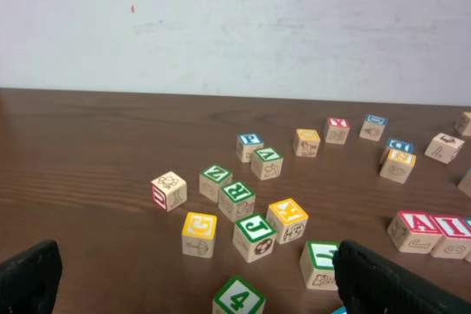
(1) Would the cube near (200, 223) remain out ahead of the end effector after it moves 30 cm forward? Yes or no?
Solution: No.
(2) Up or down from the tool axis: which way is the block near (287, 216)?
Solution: Down.
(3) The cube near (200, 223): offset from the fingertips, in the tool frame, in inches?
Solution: Right by 0.2 in, down by 4.2 in, forward by 5.9 in.
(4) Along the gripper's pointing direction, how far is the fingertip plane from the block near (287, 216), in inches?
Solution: 6.2 in.
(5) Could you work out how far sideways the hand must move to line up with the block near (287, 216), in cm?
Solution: Right by 9.2 cm.
